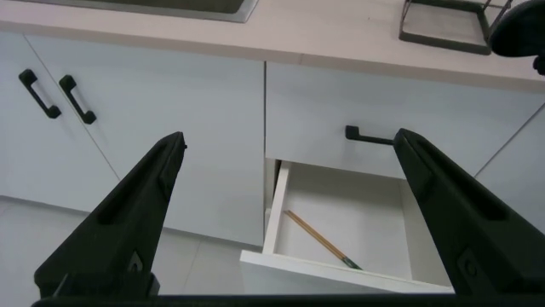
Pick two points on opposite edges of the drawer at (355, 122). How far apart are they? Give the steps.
Actual size ≈ 34.9 cm
Edge pixels: (267, 112), (508, 140)
Apparent size = √((508 − 267)² + (140 − 112)²) = 243 px
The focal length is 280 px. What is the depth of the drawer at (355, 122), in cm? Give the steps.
Depth = focal length × actual size / apparent size = 280 × 34.9 / 243 = 40.2 cm
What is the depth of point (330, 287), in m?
0.389
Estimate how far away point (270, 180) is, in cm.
55.6
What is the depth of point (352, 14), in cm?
39.7
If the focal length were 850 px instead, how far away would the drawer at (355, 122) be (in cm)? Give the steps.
Depth = focal length × actual size / apparent size = 850 × 34.9 / 243 = 122.1 cm
